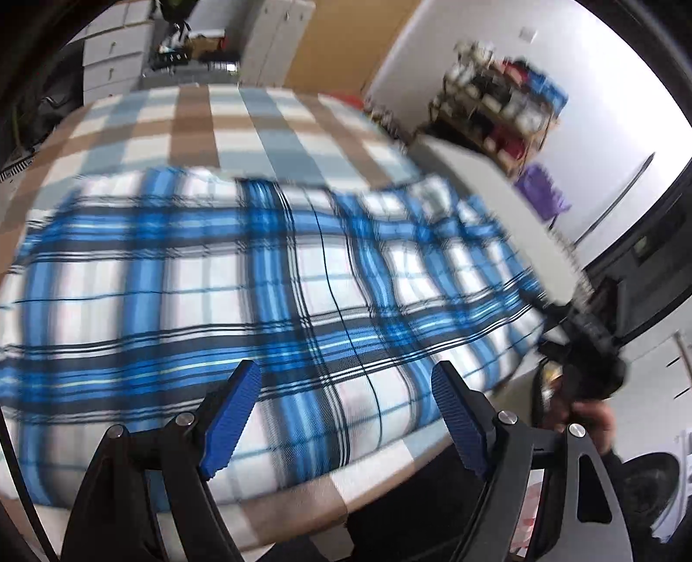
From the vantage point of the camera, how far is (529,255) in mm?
398

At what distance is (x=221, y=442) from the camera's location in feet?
0.217

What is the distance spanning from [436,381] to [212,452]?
0.088 meters

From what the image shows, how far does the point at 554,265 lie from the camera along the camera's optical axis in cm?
44.5

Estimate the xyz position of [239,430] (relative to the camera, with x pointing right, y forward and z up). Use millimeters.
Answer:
(-39, 81, -54)

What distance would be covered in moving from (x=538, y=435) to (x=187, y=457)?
0.343 feet

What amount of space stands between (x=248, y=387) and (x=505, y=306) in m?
0.291

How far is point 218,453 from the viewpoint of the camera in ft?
0.207

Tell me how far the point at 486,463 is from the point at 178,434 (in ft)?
0.291

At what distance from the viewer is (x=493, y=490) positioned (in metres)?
0.040

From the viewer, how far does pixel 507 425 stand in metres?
0.062

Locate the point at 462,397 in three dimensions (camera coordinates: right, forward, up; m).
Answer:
(0.040, 0.080, -0.039)

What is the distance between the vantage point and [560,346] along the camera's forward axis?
0.254 meters

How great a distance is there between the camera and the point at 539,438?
5.8cm

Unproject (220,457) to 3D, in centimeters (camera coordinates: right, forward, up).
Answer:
(-3.9, 6.3, -5.4)

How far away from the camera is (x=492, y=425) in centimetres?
6.4
